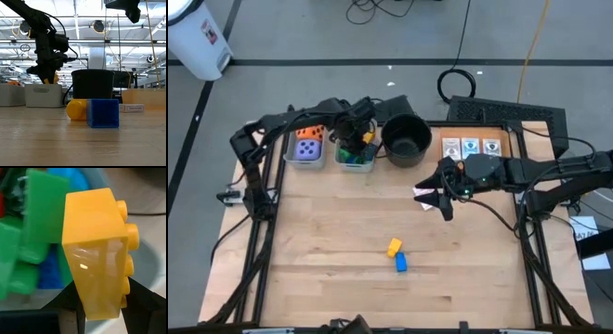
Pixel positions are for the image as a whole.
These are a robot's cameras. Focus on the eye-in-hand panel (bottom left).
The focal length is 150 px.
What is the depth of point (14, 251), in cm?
10.7
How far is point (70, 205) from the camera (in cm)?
7.1
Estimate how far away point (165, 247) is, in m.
0.21
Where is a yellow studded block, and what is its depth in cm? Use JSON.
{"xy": [94, 255], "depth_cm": 5.8}
